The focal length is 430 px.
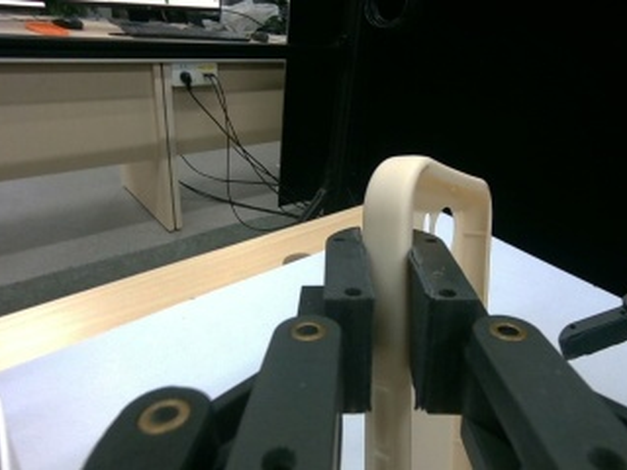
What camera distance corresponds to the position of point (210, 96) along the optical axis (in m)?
1.626

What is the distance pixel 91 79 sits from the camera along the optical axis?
140.5 centimetres

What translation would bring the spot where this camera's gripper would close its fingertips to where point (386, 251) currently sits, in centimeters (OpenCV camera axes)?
(-0.2, -0.4, -1.7)

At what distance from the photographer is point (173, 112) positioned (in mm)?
1590

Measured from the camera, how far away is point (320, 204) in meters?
1.606

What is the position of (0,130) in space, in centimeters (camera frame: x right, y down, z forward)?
(-93.2, -31.4, 134.0)

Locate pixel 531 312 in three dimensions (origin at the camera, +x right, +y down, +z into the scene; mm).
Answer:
(237, 84, 443)

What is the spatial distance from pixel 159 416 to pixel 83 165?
1674 mm

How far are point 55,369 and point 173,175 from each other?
4.772ft

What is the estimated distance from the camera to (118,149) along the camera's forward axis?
1.562 meters

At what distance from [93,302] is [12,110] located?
119.2 cm

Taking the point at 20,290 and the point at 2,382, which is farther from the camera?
the point at 20,290

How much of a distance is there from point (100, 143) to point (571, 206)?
1.487 meters

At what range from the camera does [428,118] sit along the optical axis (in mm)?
1273

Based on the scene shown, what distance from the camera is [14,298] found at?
141.5cm

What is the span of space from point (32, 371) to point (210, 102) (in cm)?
143.9

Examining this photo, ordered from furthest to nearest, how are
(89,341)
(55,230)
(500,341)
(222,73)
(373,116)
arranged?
(55,230)
(222,73)
(373,116)
(89,341)
(500,341)

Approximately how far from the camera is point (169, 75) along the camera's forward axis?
1509 mm

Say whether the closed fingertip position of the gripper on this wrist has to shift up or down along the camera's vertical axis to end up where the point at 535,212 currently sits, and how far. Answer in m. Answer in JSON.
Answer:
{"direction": "up", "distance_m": 0.068}

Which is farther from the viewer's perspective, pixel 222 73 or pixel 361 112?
pixel 222 73

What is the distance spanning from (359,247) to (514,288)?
1.463 feet

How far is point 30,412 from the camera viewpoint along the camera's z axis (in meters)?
0.311

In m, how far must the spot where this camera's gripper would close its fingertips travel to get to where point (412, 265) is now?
0.023

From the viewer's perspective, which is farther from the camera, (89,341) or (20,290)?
(20,290)

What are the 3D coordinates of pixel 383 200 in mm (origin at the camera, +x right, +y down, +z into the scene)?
(16, -8, 97)

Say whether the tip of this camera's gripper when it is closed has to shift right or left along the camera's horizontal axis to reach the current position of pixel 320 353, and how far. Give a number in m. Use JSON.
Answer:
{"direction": "left", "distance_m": 0.017}

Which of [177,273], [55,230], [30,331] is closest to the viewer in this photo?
[30,331]
